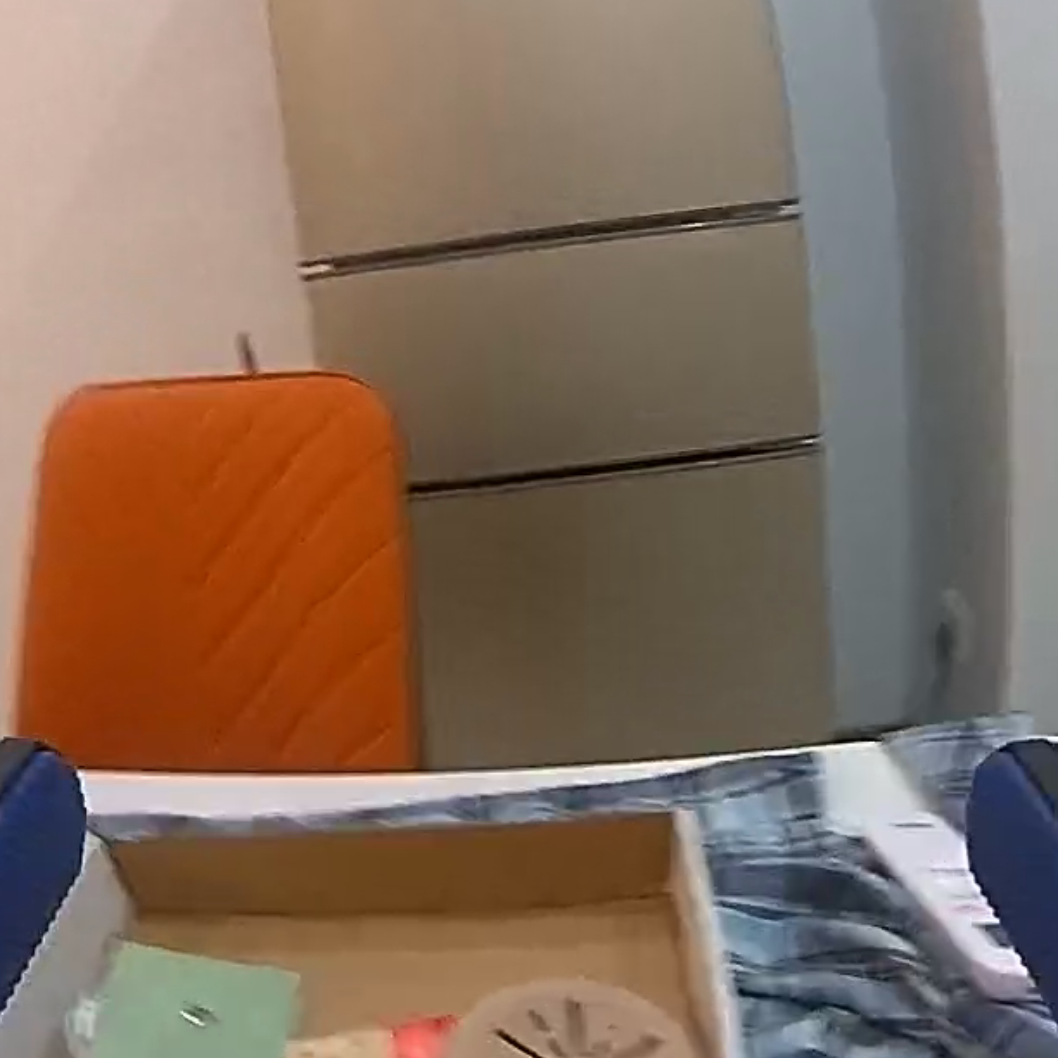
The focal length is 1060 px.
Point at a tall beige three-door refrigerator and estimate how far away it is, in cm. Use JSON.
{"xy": [533, 111], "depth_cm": 102.8}
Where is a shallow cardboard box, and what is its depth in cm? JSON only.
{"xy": [389, 922], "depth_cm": 38.2}
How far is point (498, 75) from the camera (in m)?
1.022
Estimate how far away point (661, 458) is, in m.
1.098
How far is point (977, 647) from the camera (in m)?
1.310
